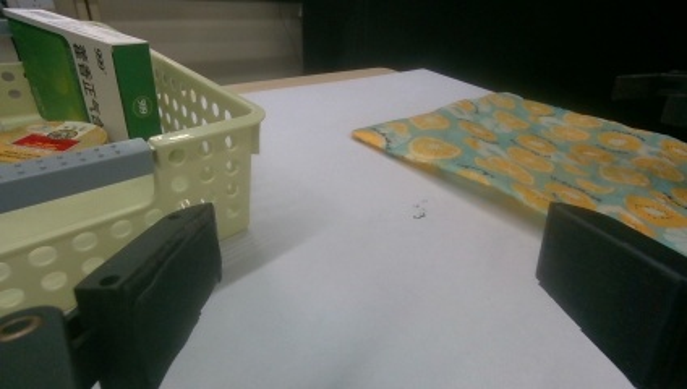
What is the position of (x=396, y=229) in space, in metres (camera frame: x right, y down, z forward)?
(0.038, 0.025, 0.259)

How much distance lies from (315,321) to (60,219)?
6.97 inches

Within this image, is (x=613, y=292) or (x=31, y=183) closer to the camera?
(x=613, y=292)

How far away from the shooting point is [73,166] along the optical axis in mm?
128

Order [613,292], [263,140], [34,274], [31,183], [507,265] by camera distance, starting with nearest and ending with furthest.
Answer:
[613,292], [31,183], [34,274], [507,265], [263,140]

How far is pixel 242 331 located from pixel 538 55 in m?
0.90

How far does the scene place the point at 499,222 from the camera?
28.1cm

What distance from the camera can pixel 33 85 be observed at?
314 mm

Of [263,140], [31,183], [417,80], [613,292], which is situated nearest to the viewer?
[613,292]

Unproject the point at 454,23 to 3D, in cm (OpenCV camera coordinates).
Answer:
(30.7, -47.5, 97.0)

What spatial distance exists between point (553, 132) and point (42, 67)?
21.68 inches

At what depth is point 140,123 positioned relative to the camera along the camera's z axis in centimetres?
27.0

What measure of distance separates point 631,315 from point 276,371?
0.14 m

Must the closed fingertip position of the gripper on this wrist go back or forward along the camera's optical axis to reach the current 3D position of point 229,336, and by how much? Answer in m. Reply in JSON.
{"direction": "forward", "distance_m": 0.058}

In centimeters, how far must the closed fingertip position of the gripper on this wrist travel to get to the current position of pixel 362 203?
16.8

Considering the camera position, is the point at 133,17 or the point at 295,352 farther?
the point at 133,17

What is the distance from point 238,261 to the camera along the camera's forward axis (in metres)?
0.21

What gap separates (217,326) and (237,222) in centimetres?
7.1

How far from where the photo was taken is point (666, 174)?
377 millimetres

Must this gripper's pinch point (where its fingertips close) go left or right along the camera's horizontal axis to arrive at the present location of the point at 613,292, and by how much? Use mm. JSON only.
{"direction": "right", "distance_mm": 44}

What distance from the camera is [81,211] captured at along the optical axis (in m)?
0.23

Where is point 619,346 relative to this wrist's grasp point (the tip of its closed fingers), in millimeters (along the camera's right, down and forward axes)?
(45, 22, -45)

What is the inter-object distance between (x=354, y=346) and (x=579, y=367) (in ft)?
0.39

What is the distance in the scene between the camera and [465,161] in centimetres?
34.0

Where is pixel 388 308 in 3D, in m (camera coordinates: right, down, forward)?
(0.025, 0.064, 0.197)

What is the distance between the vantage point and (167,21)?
1381mm

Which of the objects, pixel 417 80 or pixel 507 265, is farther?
pixel 417 80
